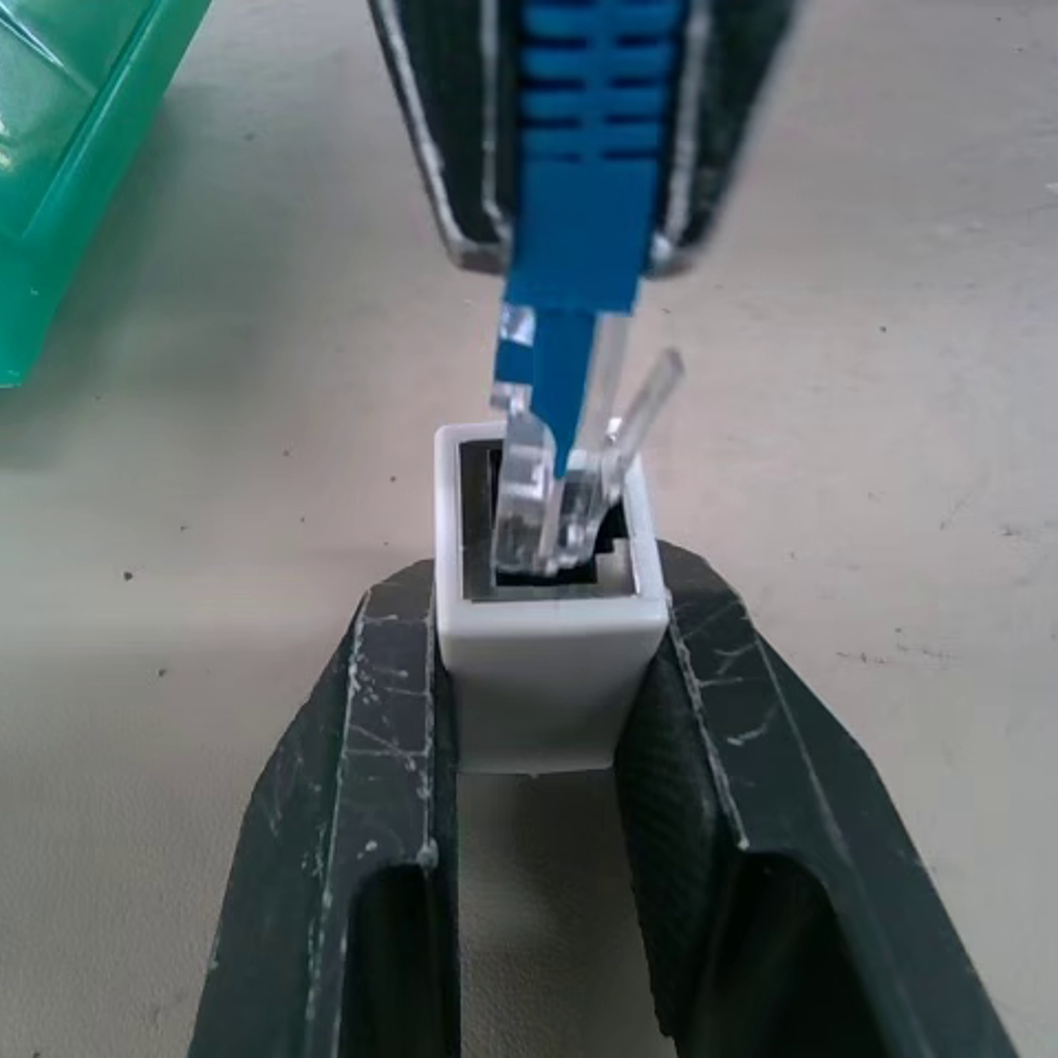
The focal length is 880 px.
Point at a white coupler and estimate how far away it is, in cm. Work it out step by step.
Pixel: (547, 638)
Endpoints: (437, 598), (668, 598)
Span in pixels = 668 - 437 = 231 px
Actual span ≈ 1.9 cm
Distance = focal length · actual span / span in pixels = 880 · 1.9 / 231 = 7.2 cm
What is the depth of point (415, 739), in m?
0.065
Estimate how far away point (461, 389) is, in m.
0.117
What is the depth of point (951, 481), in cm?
10.4
